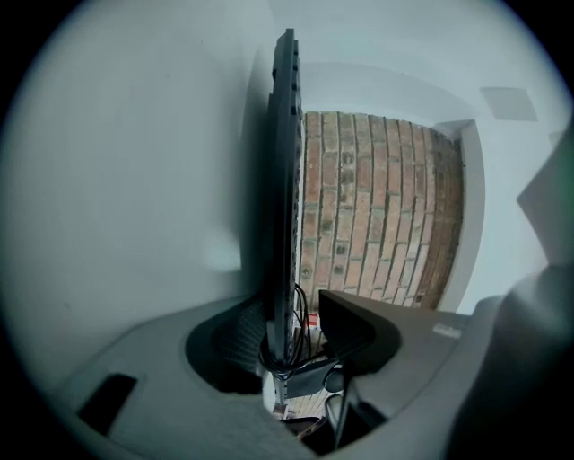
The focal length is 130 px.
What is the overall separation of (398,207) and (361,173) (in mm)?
190

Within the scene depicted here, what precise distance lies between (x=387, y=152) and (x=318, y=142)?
0.266m

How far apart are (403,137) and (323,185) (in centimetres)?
39.2

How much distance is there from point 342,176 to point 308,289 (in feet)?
1.531

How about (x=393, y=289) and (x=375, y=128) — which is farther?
(x=393, y=289)

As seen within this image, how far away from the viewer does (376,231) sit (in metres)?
0.455

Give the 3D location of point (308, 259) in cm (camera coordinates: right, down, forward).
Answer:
(7.2, 12.0, 51.9)

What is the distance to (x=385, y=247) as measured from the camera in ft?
1.498

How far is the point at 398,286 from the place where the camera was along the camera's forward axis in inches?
18.34

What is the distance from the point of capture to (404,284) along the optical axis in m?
0.460

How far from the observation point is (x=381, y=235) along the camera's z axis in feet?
1.487

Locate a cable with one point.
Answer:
(300, 315)

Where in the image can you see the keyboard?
(287, 181)

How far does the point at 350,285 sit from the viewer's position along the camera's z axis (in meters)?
0.504

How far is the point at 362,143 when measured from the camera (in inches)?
16.33

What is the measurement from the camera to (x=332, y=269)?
0.507 meters

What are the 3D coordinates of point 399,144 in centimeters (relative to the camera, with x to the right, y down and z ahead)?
(42.3, -32.7, 38.5)
